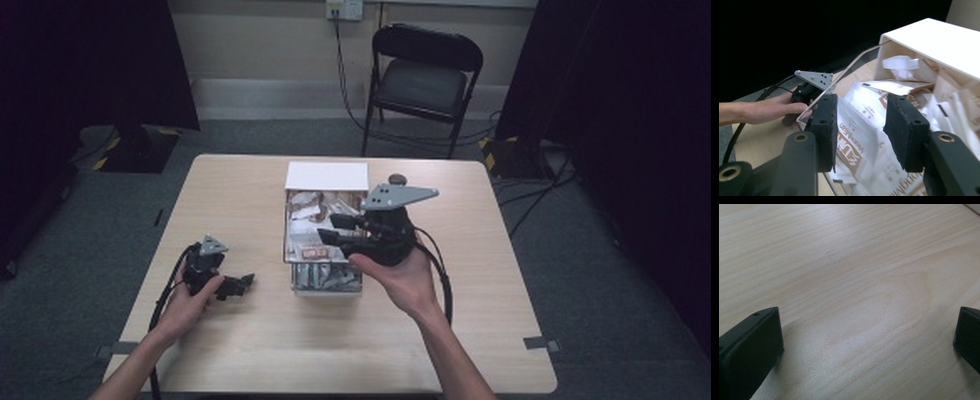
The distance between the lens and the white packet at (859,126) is 16.0 cm.
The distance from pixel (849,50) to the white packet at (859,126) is 74.2 cm.
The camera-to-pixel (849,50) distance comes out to 85.6 cm.
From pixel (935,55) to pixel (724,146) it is 149.7 cm.
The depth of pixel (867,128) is 15.6 cm.
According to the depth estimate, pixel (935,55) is 13.7 cm from the camera.
